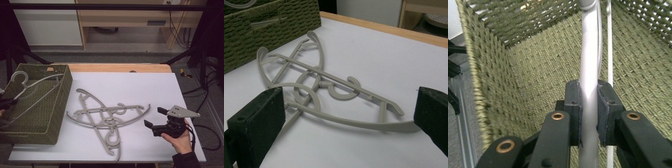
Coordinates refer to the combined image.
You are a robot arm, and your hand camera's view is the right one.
Which is more close to camera, the spot at pixel column 589, row 150 or the basket near column 489, row 87?
spot at pixel column 589, row 150
Which is more close to camera, the spot at pixel column 561, row 12 or the spot at pixel column 478, row 43?
spot at pixel column 478, row 43
Which is more close to camera, the spot at pixel column 650, row 134 or the spot at pixel column 632, row 95?
spot at pixel column 650, row 134
Which is more close to camera, the spot at pixel column 485, row 39 or the spot at pixel column 542, row 31?
spot at pixel column 485, row 39
Estimate how far the spot at pixel column 632, row 95 lies from the basket near column 489, row 87 in the physical scene. (Unit: centimeters)
19.0
what's the real distance the spot at pixel column 589, row 150 to the spot at pixel column 561, row 12
(Unit: centimeters)
28.4
